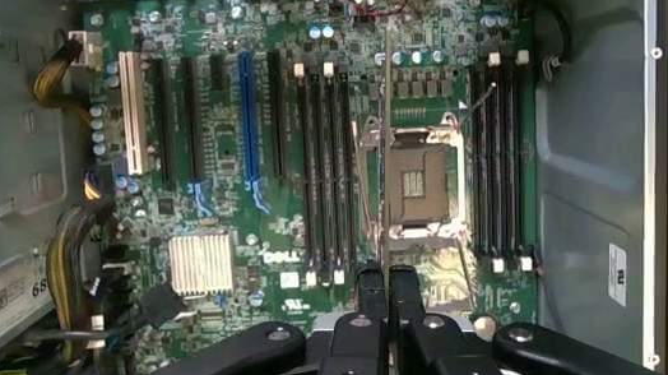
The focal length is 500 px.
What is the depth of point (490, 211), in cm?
36.7
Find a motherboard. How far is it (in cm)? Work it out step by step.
Position in the image: (244, 120)
Opposite edges: (112, 189), (532, 131)
Size in the image = sqrt((532 - 112)^2 + (189 - 131)^2) = 424 px
Actual size ≈ 30.9 cm
Distance from the camera = focal length * actual size / size in the image = 500 * 30.9 / 424 = 36.4 cm
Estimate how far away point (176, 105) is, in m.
0.362
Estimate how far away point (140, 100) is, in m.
0.356
